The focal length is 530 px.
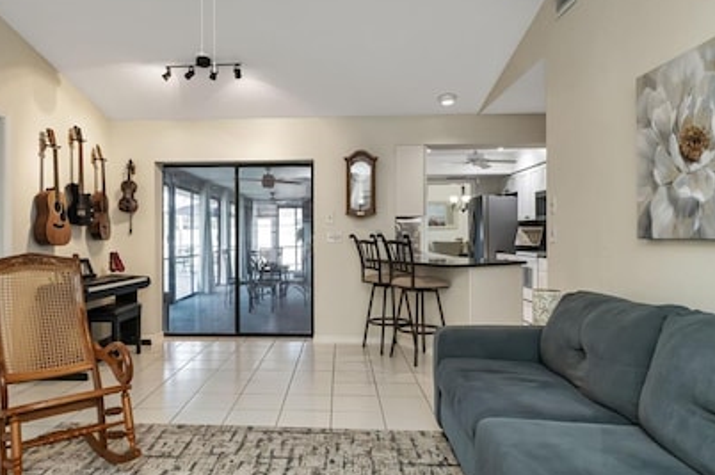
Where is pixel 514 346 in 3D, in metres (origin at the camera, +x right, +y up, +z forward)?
(0.86, -0.60, 3.12)

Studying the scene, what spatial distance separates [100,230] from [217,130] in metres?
1.65

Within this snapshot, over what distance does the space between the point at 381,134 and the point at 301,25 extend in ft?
6.48

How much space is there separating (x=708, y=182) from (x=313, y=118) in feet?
13.6

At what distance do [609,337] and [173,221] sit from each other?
4.91 m

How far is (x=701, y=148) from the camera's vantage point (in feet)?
7.17

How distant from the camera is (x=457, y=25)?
4.09 metres

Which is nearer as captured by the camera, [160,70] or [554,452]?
[554,452]

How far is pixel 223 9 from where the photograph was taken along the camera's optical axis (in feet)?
12.3

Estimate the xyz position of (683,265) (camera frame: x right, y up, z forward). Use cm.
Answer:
(135, -11, 240)

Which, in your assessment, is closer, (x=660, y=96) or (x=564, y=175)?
(x=660, y=96)

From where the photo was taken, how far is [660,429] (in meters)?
1.91

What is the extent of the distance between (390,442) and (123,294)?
3113mm

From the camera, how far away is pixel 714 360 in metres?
1.75

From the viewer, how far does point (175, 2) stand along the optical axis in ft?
11.9

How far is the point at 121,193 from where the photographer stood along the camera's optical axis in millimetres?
5597

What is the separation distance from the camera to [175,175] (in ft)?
19.6

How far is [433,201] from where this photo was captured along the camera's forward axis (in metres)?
10.9

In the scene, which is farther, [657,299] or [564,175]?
[564,175]

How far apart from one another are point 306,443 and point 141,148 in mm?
4097

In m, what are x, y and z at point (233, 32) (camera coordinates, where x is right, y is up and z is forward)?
(-0.99, 1.62, 4.06)

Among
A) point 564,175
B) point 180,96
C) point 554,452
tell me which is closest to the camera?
point 554,452

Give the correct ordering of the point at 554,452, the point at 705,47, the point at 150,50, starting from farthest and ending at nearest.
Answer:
the point at 150,50 → the point at 705,47 → the point at 554,452
